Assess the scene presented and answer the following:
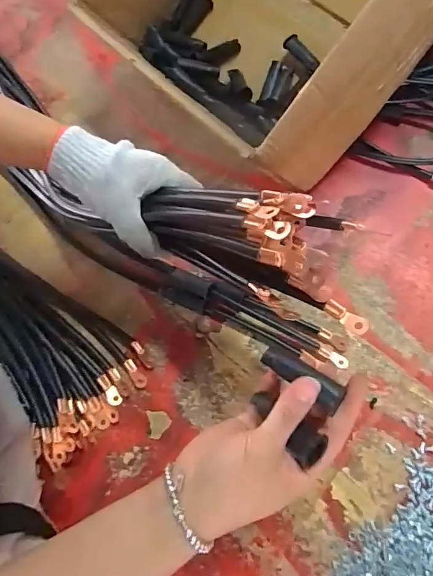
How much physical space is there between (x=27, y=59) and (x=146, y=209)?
1.829 ft

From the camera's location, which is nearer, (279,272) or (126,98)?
(279,272)

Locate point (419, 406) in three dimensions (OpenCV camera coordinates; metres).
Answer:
(0.225, 0.127, 0.460)

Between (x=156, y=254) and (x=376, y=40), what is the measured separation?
1.023 ft

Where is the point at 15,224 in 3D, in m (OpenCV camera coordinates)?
(-0.264, -0.093, 0.623)

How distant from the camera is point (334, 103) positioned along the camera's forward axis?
431mm

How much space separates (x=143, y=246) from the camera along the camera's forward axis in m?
0.400

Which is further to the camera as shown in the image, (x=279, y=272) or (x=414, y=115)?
(x=414, y=115)

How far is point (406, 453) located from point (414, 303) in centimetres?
16.4

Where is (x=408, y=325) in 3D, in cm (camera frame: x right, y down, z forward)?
(22.8, 4.1, 48.4)

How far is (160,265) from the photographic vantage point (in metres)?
0.553

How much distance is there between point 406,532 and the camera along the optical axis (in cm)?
43.0

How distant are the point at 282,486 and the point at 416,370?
0.854ft

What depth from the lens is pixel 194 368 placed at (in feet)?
1.722

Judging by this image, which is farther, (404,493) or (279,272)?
(404,493)

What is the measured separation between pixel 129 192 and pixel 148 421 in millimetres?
272

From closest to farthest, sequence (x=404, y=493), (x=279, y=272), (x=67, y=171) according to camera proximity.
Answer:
(x=279, y=272), (x=67, y=171), (x=404, y=493)

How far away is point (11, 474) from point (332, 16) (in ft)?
2.082

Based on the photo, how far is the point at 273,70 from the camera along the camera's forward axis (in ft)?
1.795

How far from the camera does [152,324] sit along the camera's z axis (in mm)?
550

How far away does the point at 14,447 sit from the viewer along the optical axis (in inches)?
17.41

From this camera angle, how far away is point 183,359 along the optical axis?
20.91 inches

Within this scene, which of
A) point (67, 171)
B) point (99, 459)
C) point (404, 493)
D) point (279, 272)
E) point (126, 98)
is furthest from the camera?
point (126, 98)
